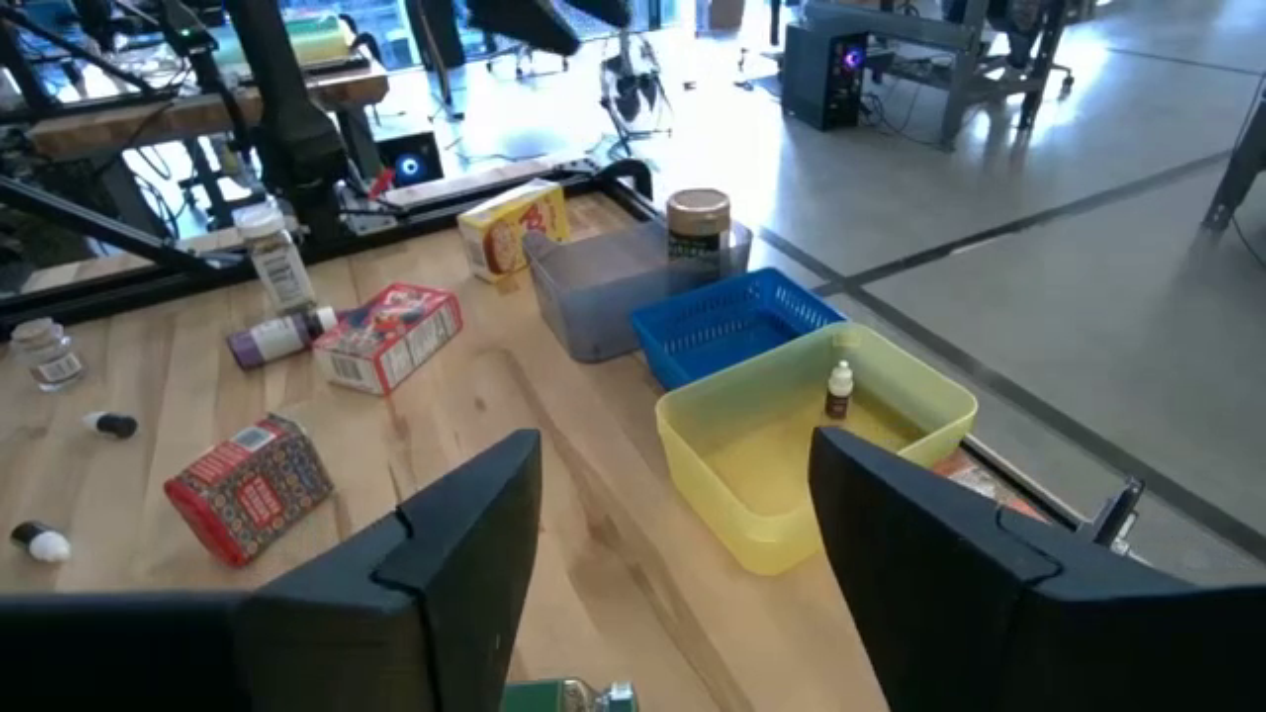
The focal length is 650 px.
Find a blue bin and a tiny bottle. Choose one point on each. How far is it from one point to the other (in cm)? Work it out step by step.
Blue bin: pixel (732, 319), depth ≈ 59.2 cm
Tiny bottle: pixel (42, 343), depth ≈ 58.9 cm
Difference in the image plane ≈ 63.8 cm
Depth difference = 59.2 - 58.9 = 0.3 cm
Distance = √(difference in the image plane² + depth difference²) = √(63.8² + 0.3²) = 63.8 cm
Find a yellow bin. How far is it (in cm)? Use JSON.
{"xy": [740, 418], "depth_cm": 48.7}
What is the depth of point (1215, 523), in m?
1.343
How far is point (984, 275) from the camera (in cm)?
218.2
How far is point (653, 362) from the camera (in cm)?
54.0
